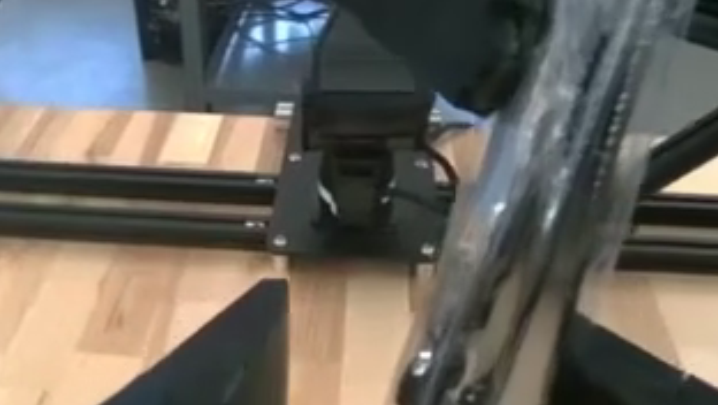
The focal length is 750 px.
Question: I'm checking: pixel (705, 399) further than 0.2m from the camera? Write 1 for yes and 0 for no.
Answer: 0

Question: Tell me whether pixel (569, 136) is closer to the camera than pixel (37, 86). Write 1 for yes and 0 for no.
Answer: 1

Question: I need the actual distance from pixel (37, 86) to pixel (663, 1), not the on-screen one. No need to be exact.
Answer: Approximately 2.57m.

